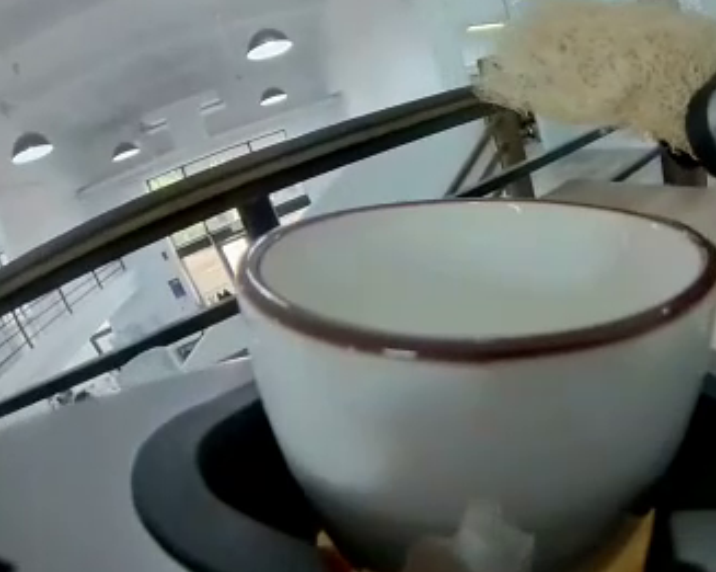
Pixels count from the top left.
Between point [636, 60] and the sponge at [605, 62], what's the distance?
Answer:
About 7 millimetres
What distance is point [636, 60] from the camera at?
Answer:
About 42 millimetres
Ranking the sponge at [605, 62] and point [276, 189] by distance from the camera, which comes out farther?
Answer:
Point [276, 189]
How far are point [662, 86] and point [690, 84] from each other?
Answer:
About 6 millimetres
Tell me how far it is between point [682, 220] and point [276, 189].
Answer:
About 688 millimetres
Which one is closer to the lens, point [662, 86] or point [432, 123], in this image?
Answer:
Point [662, 86]
